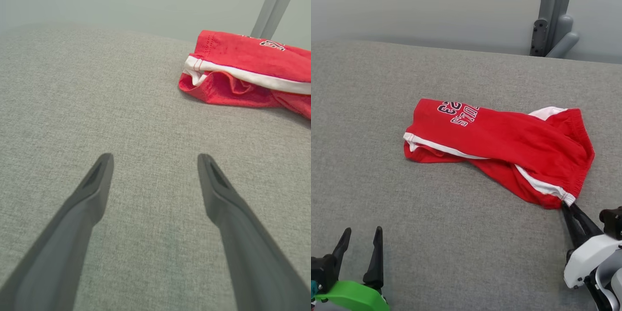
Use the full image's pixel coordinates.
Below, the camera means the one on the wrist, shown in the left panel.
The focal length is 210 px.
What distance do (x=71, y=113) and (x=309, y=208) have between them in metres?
0.219

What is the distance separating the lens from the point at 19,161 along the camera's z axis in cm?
16.0

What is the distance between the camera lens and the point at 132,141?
0.186 m

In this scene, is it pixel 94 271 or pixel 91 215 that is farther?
pixel 94 271

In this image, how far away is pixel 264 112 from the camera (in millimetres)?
238

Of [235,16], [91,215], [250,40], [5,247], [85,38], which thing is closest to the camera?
[91,215]

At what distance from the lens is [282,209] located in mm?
165

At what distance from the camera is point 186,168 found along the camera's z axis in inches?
6.95

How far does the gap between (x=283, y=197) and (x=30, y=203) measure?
0.190 m

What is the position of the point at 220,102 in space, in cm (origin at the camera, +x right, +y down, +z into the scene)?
(7.1, -5.8, 23.1)

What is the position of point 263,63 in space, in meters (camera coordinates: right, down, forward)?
(0.113, -0.097, 0.219)

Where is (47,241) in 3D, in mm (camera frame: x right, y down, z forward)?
(-32, 26, 62)

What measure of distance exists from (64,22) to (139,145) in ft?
1.155

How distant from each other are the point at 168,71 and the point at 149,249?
21.9 cm

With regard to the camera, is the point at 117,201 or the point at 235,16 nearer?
the point at 117,201

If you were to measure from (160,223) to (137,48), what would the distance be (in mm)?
269

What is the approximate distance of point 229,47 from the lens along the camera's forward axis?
23.8 cm

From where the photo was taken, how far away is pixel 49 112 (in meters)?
0.197

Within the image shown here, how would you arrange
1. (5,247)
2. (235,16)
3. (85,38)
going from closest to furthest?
(5,247), (85,38), (235,16)

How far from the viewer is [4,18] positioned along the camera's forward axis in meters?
0.673

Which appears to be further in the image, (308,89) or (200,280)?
(308,89)

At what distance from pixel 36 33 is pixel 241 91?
0.334 m

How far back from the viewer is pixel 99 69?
25.6cm
